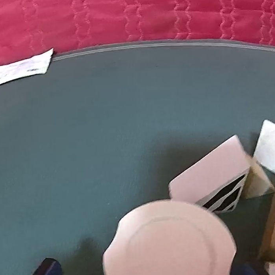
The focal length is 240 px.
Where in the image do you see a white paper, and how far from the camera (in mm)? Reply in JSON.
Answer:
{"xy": [16, 71], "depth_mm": 414}

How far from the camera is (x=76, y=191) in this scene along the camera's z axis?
6.92 inches

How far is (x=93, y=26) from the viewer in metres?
0.457

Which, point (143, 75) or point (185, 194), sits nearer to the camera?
point (185, 194)

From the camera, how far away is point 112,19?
17.85 inches

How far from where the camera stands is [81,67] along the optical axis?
1.259ft

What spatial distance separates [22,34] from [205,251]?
1.706 ft

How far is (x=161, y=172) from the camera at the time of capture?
0.602 feet

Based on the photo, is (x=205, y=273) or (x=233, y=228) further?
(x=233, y=228)

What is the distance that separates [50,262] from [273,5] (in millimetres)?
608

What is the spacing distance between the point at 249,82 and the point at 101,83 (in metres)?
0.200

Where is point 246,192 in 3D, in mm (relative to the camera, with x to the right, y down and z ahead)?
(75, 35, 153)

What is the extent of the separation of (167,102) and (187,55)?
0.168m

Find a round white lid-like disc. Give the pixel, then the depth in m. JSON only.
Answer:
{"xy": [171, 262], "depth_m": 0.105}

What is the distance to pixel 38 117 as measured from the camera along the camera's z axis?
274 mm

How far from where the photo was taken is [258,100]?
0.266 metres

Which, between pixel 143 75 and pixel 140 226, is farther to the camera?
pixel 143 75

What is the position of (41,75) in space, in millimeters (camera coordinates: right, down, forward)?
(-161, -112, 386)

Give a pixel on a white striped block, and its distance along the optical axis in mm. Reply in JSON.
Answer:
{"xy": [210, 180], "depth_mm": 142}

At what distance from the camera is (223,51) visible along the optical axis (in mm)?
409
